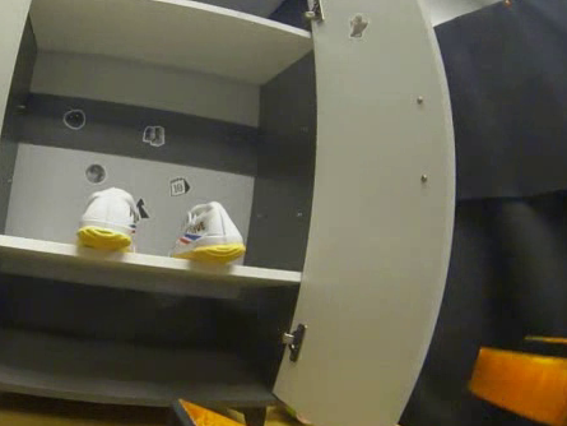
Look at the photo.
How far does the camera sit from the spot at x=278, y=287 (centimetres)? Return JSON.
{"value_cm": 64.6}
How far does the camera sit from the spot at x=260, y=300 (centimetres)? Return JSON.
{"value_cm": 69.4}
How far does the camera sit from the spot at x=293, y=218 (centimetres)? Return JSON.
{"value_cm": 65.6}
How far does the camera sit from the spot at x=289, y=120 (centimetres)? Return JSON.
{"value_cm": 71.2}
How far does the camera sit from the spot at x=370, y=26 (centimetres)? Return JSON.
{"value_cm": 50.5}
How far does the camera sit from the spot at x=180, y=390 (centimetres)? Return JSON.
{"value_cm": 49.9}
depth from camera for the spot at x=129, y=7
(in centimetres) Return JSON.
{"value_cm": 52.8}
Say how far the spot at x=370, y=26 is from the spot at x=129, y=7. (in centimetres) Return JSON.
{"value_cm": 35.9}
